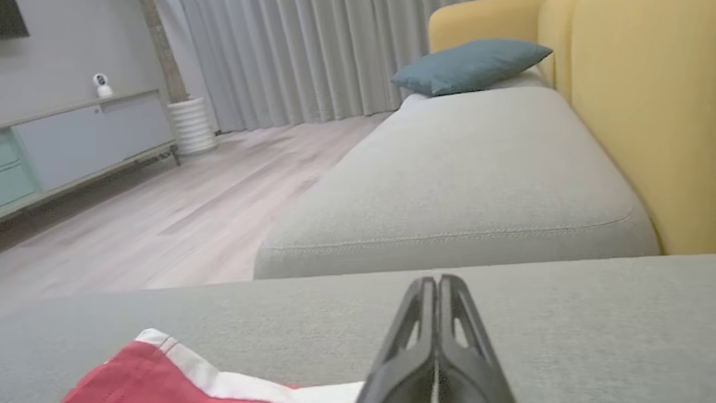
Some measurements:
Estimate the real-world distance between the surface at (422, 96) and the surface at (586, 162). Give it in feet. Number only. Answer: 3.7
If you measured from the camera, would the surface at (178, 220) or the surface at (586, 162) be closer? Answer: surface at (586, 162)
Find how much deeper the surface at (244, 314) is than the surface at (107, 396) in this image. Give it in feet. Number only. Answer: 0.6
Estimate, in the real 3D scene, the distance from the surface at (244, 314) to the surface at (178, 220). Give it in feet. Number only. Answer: 5.9
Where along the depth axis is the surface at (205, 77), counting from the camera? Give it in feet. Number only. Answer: 13.7
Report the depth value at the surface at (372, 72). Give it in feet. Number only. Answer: 12.4
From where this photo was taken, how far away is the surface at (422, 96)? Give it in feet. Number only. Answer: 5.7
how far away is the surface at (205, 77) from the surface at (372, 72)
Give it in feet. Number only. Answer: 4.7
